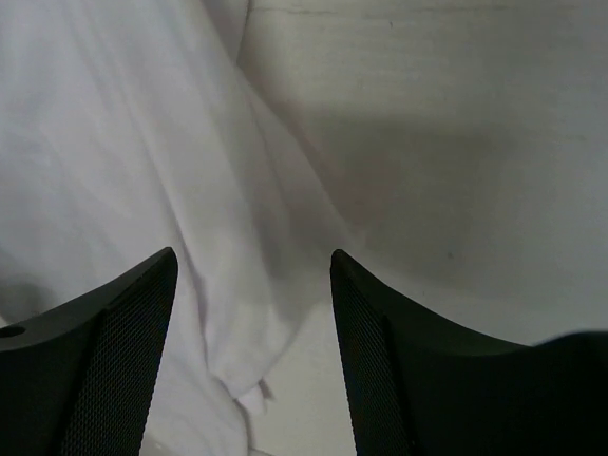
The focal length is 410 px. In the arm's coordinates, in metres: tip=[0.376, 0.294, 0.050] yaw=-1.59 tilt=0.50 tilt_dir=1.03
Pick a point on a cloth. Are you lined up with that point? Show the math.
Cloth: pixel (109, 138)
Going straight down, the gripper lands at: (288, 207)
Gap right in the picture ~ -0.090 m
Gap up in the picture ~ 0.012 m
Picture right, in the arm's axes = (cos(yaw), sin(yaw)) = (cos(-1.59), sin(-1.59)) = (-0.019, -1.000)
Picture up, in the arm's axes = (-sin(yaw), cos(yaw)) = (1.000, -0.019)
Move = gap right * picture right + gap up * picture up = -0.090 * (-0.019, -1.000) + 0.012 * (1.000, -0.019) = (0.014, 0.090) m
New position = tip + move = (0.376, 0.294) + (0.014, 0.090) = (0.390, 0.384) m
Distance to move = sqrt(0.014**2 + 0.090**2) = 0.091 m
Lined up (within 0.02 m)? 0.091 >= 0.02, so no
